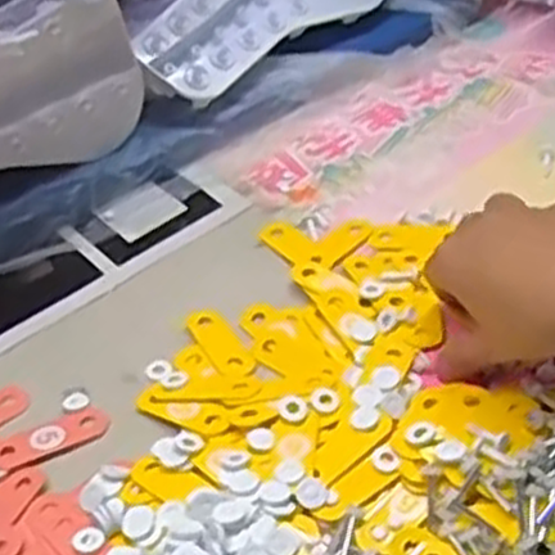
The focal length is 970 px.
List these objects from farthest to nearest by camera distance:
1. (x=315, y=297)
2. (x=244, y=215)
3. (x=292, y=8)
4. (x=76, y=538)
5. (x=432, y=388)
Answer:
(x=292, y=8) > (x=244, y=215) > (x=315, y=297) > (x=432, y=388) > (x=76, y=538)

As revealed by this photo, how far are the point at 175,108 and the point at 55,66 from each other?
10.6 centimetres

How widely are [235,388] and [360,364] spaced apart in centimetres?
7.3

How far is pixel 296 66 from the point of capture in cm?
77.1

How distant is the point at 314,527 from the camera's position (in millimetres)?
468

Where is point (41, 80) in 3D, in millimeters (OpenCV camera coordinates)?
(-154, -128, 648)

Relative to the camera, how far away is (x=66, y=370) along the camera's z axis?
1.914 ft

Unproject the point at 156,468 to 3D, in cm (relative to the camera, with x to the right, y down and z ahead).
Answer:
(-6.5, 10.2, 51.3)

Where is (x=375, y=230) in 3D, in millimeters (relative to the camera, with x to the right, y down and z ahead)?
(67, -31, 657)

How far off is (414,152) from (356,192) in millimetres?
60

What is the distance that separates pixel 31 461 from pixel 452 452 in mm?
232

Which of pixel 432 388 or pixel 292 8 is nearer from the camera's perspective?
pixel 432 388

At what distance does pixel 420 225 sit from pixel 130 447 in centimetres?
24.9

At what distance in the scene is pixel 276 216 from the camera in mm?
675

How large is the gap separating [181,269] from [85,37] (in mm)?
163

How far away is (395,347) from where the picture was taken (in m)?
0.553

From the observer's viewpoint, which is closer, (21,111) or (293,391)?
(293,391)

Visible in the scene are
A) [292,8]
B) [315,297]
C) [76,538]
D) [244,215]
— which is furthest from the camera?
[292,8]

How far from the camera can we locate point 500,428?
1.606 feet

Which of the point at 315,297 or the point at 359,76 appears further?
the point at 359,76

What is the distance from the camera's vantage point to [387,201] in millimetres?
680

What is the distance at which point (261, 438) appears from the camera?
514 millimetres

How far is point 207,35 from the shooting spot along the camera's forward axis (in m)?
0.750
